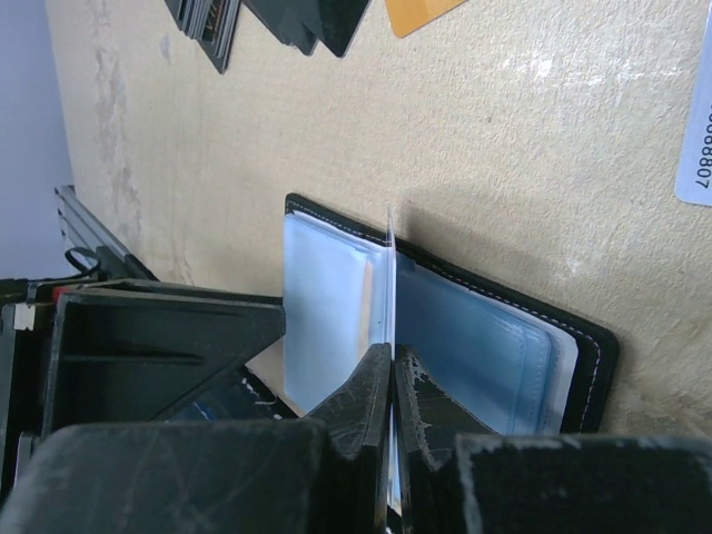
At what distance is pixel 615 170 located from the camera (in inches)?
4.38

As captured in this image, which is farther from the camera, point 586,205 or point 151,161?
point 151,161

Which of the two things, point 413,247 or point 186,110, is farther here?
point 186,110

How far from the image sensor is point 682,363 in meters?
0.11

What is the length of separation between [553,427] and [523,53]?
0.10m

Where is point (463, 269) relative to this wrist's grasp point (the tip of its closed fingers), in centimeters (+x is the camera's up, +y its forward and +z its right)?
(2.7, 0.6, 2.3)

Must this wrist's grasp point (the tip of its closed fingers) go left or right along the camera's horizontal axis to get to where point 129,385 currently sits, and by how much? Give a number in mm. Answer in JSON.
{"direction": "left", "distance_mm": 101}

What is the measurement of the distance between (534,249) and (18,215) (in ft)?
2.29

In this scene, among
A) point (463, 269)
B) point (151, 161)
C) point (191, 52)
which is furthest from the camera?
point (151, 161)

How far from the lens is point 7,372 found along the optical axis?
185mm

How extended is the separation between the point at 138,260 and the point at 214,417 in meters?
0.18

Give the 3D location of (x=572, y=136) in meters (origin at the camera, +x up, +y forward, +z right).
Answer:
(0.033, 0.118, 0.055)

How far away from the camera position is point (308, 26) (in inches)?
7.47

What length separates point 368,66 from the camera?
6.78 inches

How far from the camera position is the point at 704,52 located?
9.1cm

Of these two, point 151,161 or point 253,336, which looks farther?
point 151,161

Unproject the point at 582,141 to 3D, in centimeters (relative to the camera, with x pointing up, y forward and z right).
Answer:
(3.1, 11.6, 5.7)

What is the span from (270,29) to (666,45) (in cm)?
16.1

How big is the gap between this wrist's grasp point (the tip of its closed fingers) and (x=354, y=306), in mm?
47

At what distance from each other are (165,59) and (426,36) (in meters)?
0.23

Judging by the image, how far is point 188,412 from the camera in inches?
15.31

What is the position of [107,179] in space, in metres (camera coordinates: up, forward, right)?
(0.084, 0.487, -0.238)

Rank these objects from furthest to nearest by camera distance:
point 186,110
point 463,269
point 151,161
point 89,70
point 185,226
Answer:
point 89,70, point 151,161, point 185,226, point 186,110, point 463,269

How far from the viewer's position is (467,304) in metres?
0.15

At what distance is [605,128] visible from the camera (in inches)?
4.38

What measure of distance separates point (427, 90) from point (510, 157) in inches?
1.49

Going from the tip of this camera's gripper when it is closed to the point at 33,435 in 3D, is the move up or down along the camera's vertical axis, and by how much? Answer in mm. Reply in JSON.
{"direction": "down", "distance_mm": 34}
